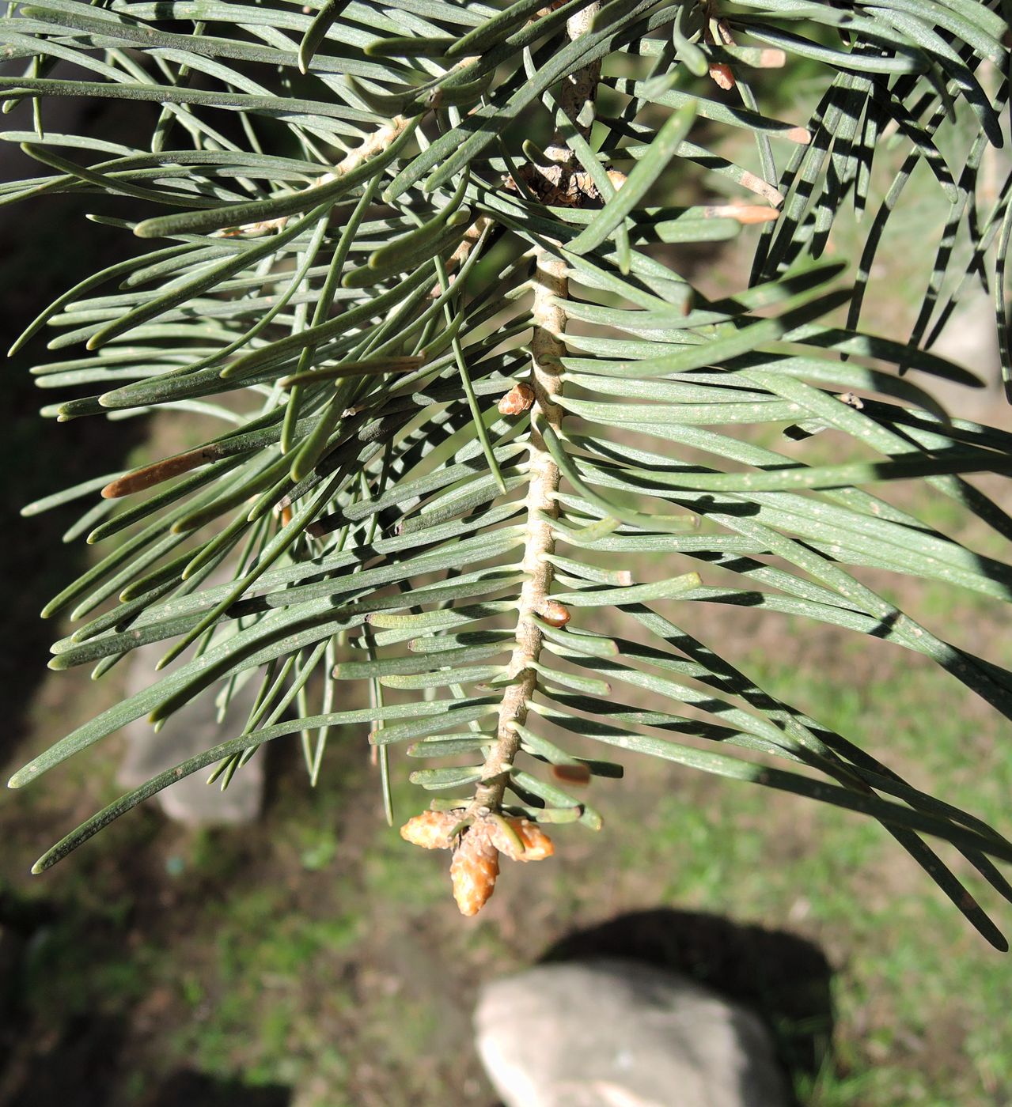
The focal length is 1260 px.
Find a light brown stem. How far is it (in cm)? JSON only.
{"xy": [535, 529], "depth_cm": 15.9}
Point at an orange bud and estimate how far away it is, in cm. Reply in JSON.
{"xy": [474, 870], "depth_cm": 15.6}
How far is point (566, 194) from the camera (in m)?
0.161
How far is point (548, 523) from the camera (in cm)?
15.8
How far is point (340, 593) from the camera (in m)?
0.155
